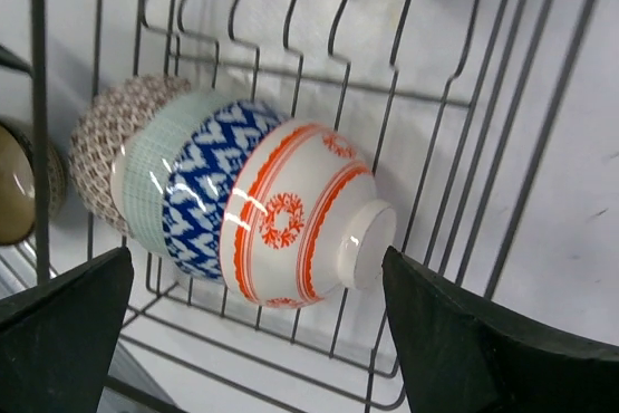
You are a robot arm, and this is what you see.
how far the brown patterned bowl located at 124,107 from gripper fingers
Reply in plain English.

Roughly 153 mm.

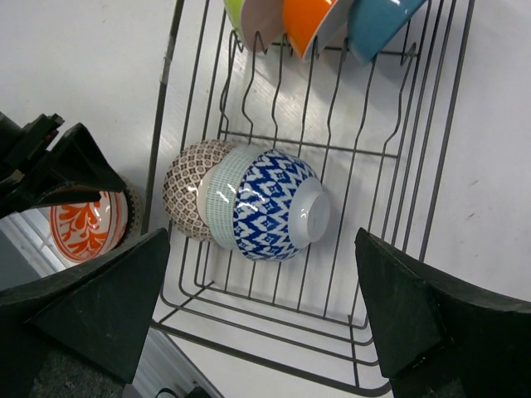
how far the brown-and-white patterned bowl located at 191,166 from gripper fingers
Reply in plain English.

Roughly 188 mm.

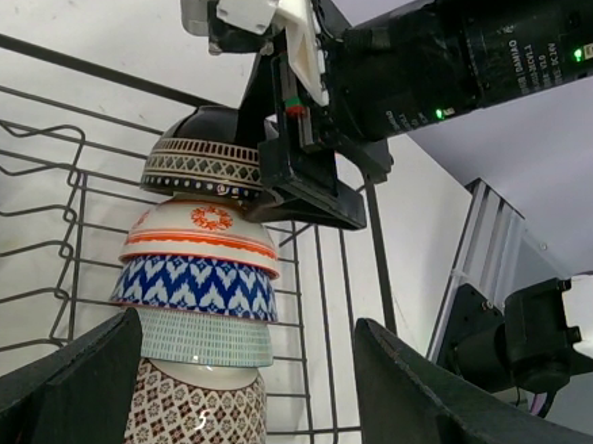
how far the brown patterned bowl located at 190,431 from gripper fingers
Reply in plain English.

Roughly 169 mm.

